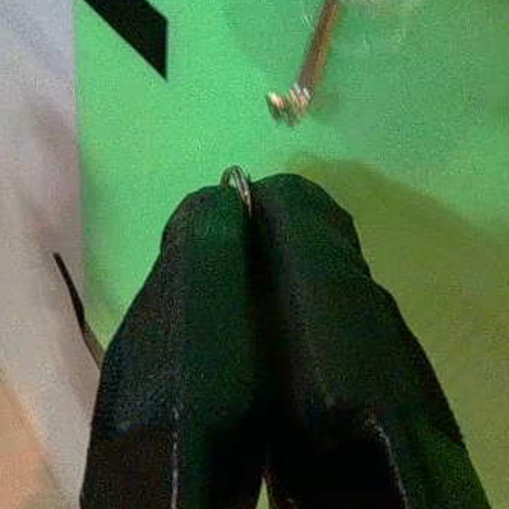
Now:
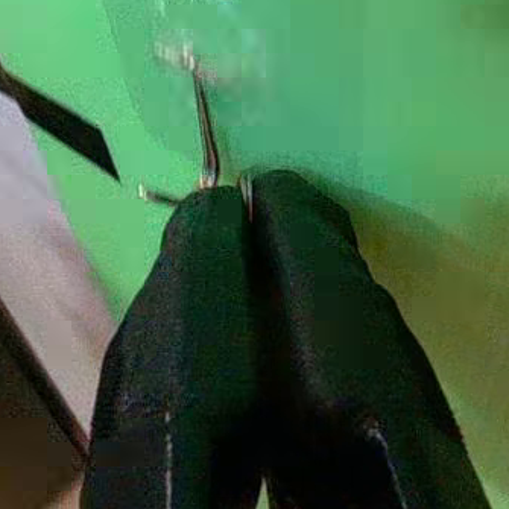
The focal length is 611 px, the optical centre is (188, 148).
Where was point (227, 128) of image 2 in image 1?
[336, 50]
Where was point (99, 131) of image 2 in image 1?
[165, 24]
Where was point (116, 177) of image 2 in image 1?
[163, 77]
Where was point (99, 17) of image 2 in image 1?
out of view
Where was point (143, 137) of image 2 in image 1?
[222, 40]
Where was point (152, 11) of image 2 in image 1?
out of view
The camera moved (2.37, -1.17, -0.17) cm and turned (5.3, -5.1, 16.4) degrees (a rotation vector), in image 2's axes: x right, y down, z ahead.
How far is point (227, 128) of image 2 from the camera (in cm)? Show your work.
In image 1: (336, 50)
Lens distortion: small
With the camera's turn undone = (336, 50) rotated by (-5.3, 5.1, -16.4) degrees = (365, 59)
Shift in x = 365 - 227 = 138 px
Pixels from centre = 365 - 188 = 177 px
Depth = (focal length * move right - pixels from centre * move ahead) / shift = (611 * 2.37 - 177 * (-0.17)) / 138 = (1448.07 - (-30.09)) / 138 = 1478.16 / 138 = 10.7 cm
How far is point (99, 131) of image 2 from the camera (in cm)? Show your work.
In image 1: (165, 24)
Lens distortion: small
With the camera's turn undone = (165, 24) rotated by (-5.3, 5.1, -16.4) degrees = (193, 85)
Shift in x = 193 - 99 = 94 px
Pixels from centre = 193 - 188 = 5 px
Depth = (focal length * move right - pixels from centre * move ahead) / shift = (611 * 2.37 - 5 * (-0.17)) / 94 = (1448.07 - (-0.85)) / 94 = 1448.92 / 94 = 15.4 cm
